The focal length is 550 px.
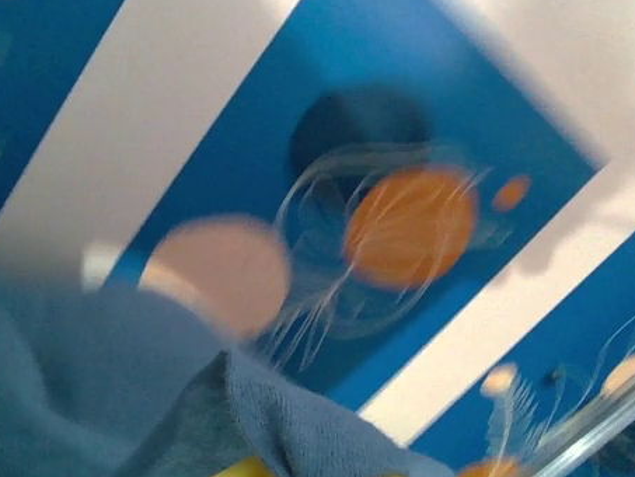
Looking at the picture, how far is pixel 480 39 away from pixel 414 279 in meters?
0.287

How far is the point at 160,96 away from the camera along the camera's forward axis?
52.5 centimetres

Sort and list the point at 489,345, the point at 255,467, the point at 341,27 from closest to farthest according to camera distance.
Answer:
1. the point at 255,467
2. the point at 341,27
3. the point at 489,345

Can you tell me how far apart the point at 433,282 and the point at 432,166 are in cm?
16.2

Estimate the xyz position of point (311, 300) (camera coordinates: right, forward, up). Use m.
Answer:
(-0.007, 0.682, -0.078)

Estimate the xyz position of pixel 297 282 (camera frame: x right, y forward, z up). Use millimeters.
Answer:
(-24, 664, -54)

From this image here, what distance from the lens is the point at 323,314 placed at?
0.698 metres

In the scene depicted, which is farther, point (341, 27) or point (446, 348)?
point (446, 348)

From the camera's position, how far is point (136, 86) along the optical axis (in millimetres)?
516

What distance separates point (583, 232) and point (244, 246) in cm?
44.7

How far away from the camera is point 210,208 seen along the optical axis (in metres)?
0.592

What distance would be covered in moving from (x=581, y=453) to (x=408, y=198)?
1.984 feet

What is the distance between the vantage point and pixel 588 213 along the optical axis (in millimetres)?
721

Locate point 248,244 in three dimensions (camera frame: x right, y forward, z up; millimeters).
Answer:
(-78, 624, -8)

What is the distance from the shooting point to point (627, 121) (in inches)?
26.24

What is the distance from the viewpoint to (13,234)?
555mm

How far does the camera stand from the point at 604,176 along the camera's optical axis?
69.8 cm

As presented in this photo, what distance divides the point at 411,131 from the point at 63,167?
0.359 metres

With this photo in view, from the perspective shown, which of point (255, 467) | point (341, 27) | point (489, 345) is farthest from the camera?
point (489, 345)

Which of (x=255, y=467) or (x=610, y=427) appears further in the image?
(x=610, y=427)

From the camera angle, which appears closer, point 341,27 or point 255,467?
point 255,467

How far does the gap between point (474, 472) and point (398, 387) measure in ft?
0.939

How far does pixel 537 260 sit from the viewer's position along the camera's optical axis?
2.423ft
